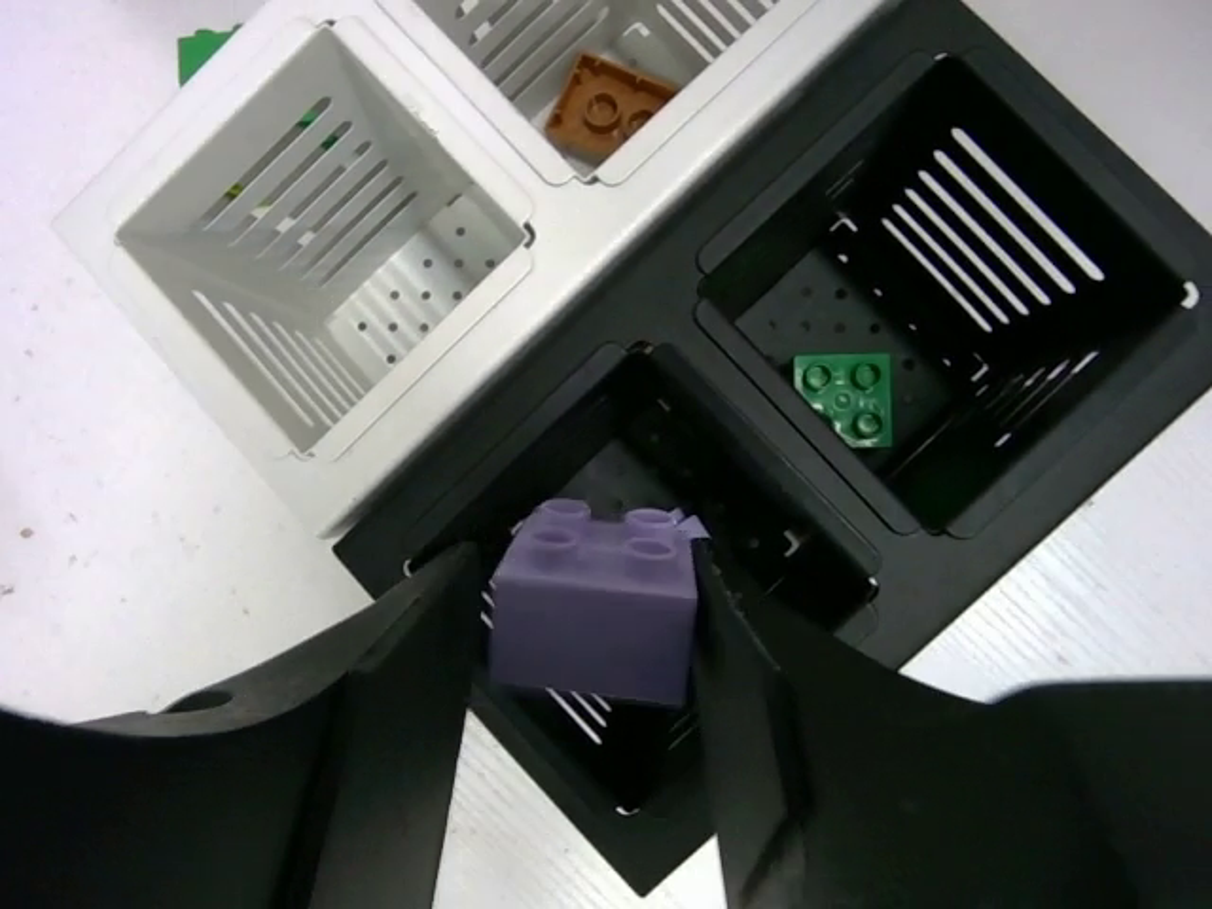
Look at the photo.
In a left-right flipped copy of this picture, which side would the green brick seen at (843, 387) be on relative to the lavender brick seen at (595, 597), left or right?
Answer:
Left.
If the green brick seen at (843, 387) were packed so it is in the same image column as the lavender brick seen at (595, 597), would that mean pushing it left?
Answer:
Yes.
